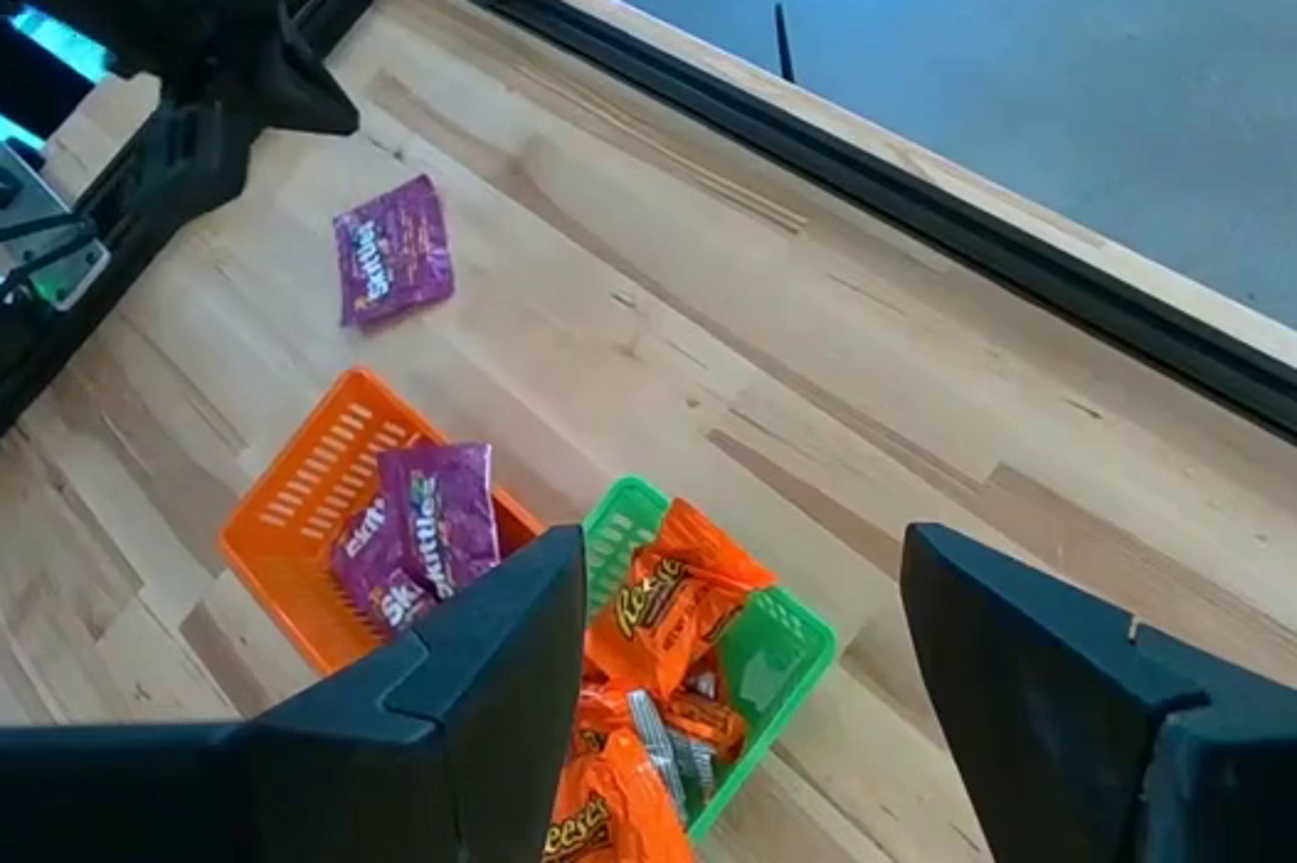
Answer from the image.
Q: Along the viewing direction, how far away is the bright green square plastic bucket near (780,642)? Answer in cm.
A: Approximately 33.3 centimetres
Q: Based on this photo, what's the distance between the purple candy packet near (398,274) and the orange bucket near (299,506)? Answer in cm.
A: Approximately 15.0 centimetres
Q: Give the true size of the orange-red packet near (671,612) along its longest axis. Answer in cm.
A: Approximately 7.5 centimetres
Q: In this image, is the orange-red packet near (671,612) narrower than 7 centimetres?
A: Yes
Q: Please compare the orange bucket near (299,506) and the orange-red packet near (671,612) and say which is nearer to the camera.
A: The orange-red packet
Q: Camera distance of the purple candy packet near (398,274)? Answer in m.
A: Approximately 0.479 metres
